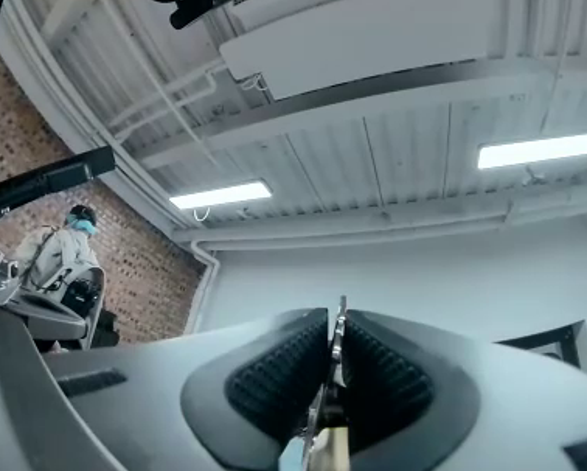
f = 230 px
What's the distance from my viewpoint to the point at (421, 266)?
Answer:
Approx. 7.4 feet.
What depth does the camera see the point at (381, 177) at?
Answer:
Approx. 6.9 feet.
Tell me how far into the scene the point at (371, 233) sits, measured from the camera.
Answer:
Approx. 7.2 feet.
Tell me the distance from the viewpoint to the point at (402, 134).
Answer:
Approx. 5.3 feet.
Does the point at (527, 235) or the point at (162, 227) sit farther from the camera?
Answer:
The point at (162, 227).
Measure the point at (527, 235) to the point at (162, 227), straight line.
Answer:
Approx. 13.8 feet.
